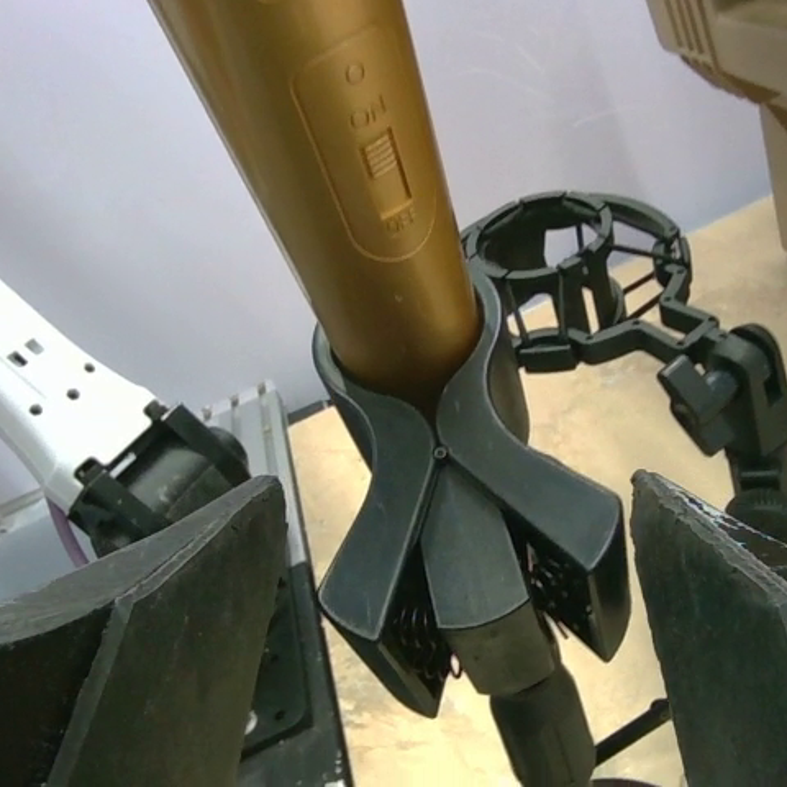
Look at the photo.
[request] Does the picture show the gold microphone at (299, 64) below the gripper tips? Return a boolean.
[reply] False.
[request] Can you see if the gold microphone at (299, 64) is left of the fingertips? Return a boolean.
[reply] True
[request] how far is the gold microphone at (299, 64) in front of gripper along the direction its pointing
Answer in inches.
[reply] About 0.9 in.
